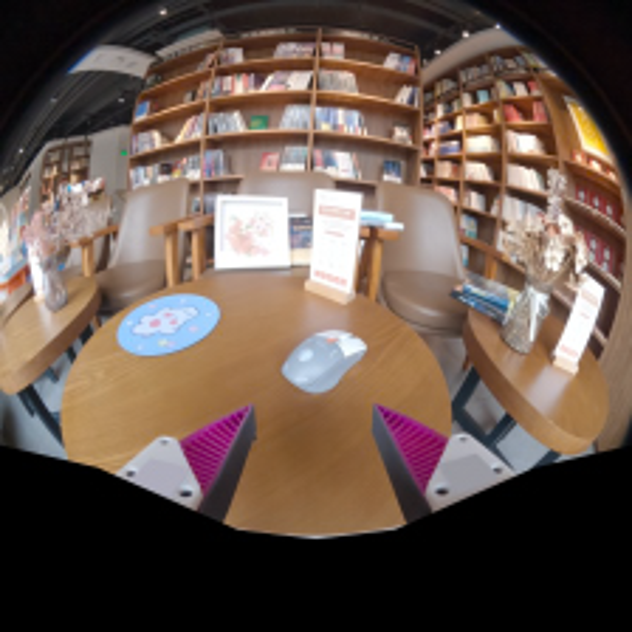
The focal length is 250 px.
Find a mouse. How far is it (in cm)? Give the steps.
Location: (320, 359)
Endpoints: (305, 340), (341, 376)
Size in the image = √((341 − 305)² + (376 − 340)²) = 51 px
Physical size ≈ 6.3 cm
Depth = focal length × physical size / size in the image = 250 × 6.3 / 51 = 30.9 cm
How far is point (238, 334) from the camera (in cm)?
37.3
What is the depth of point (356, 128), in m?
1.45
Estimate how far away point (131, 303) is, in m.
0.69
